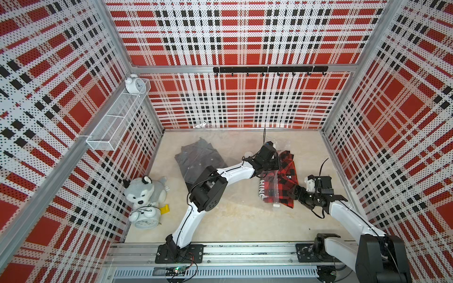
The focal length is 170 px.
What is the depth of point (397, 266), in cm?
42.0
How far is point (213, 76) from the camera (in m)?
0.976
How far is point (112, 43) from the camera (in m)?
0.797
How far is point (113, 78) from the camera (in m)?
0.806
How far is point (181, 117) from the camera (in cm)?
121.8
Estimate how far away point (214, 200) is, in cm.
55.4
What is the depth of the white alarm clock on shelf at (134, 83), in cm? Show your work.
Actual size ≈ 8.7 cm
Edges: (125, 83), (144, 83)
Size in pixels = 144 − 125 = 19 px
Depth = focal length × actual size / size in pixels = 170 × 8.7 / 19 = 77.8 cm
